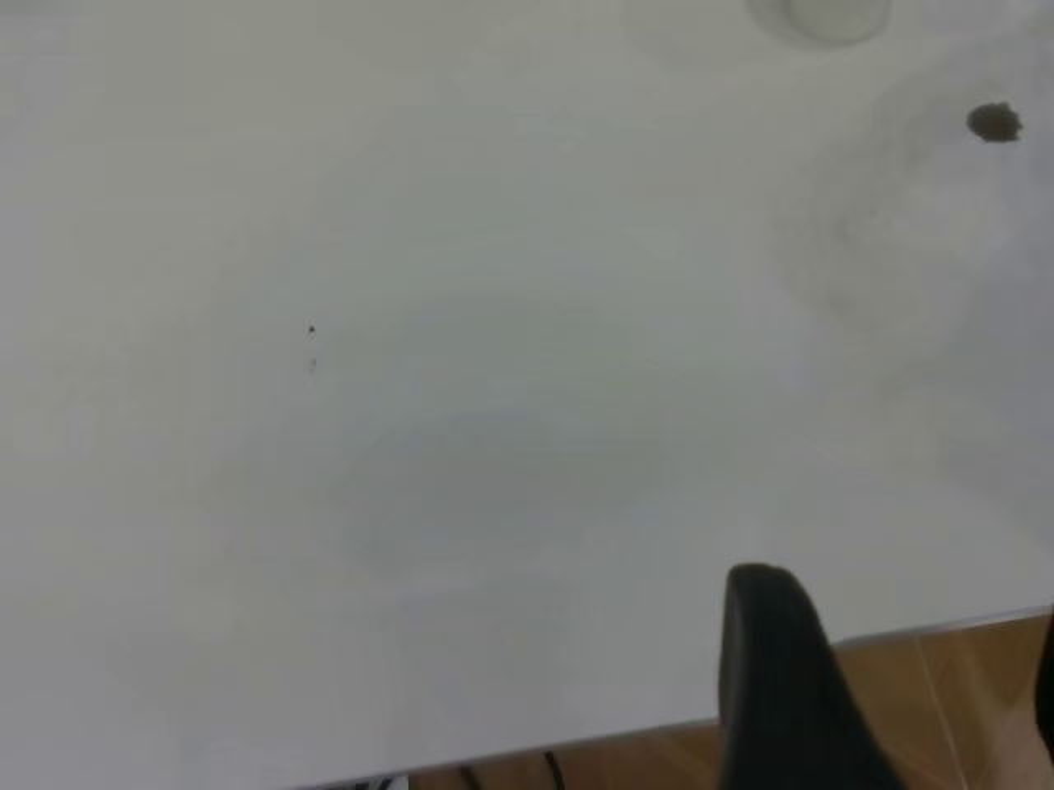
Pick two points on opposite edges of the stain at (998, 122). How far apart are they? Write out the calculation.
True size ≈ 3.2 cm
Endpoints: (967, 122), (1021, 122)
Apparent size = 1021 − 967 = 54 px
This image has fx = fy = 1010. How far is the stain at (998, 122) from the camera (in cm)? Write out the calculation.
Distance from the camera = focal length × true size ÷ apparent size = 1010 × 3.2 ÷ 54 = 59.9 cm
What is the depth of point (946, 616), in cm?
47.6
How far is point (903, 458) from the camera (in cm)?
51.1
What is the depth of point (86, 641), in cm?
48.3
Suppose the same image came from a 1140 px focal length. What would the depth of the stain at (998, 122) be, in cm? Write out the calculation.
Distance from the camera = focal length × true size ÷ apparent size = 1140 × 3.2 ÷ 54 = 67.6 cm
